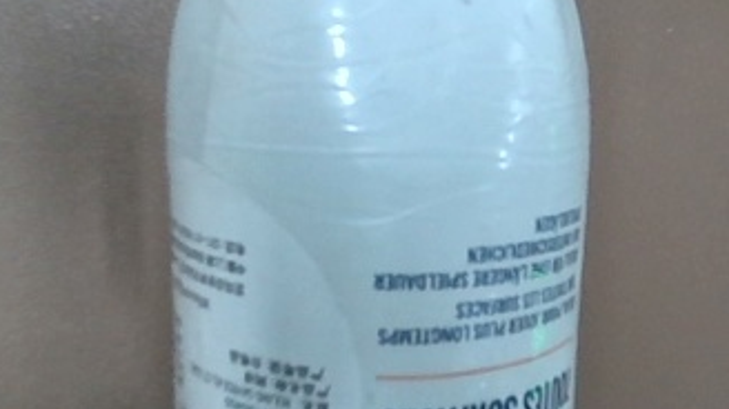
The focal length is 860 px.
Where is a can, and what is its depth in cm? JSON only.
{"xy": [372, 350], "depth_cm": 12.6}
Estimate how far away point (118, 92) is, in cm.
18.4
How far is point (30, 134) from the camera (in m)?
0.182
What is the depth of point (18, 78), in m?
0.180
